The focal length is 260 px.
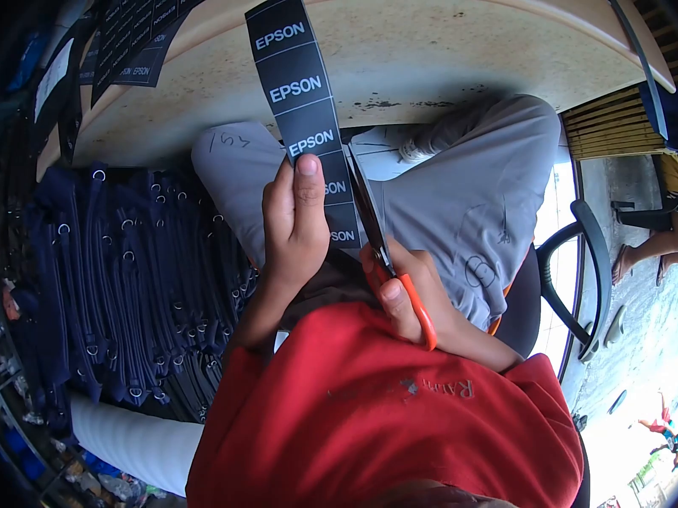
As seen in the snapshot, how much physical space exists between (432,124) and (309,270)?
0.590 m

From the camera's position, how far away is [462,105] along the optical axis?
483 millimetres

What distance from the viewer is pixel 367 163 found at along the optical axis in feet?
2.759

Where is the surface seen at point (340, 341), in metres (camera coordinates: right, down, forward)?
(0.001, 0.099, 0.283)

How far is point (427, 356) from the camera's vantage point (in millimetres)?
269

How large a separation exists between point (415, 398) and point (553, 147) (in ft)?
1.442

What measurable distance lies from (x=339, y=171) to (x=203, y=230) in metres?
0.514

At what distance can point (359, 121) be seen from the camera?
63.1cm

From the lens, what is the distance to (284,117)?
144mm

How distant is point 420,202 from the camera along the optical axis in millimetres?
355

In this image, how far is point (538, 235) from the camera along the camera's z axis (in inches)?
32.63

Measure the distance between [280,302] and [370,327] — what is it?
0.372 feet

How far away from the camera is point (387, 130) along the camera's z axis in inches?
32.34

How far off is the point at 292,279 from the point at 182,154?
1.817ft

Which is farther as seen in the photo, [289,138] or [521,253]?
[521,253]

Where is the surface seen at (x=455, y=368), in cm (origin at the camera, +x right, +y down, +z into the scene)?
(13.0, 12.9, 25.0)

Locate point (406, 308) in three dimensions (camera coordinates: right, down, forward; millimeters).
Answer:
(51, 41, 190)

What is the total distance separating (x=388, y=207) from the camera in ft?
1.206

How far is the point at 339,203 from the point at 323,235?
0.088 ft
